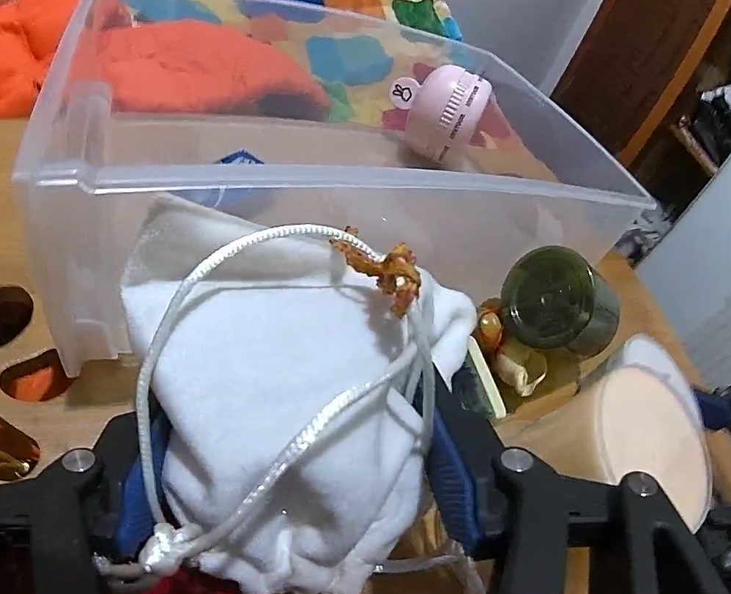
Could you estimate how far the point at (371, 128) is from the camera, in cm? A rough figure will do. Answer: 28
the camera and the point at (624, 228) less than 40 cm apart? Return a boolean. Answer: True
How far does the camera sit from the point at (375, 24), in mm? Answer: 222
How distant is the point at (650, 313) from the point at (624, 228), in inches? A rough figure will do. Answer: 5
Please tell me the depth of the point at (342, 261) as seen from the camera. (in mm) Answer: 105
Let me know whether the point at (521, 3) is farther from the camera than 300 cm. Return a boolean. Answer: False
